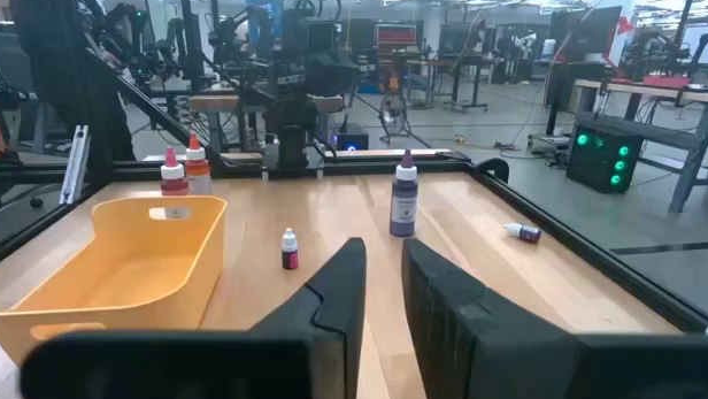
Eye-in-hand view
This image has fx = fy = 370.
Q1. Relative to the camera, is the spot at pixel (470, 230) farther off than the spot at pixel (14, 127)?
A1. no

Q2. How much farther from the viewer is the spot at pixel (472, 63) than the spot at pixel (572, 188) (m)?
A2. around 1.23 m

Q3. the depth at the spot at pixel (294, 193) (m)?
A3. around 0.67 m

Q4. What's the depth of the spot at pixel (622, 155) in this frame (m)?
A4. around 3.01 m

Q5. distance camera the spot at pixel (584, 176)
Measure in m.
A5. around 3.32 m

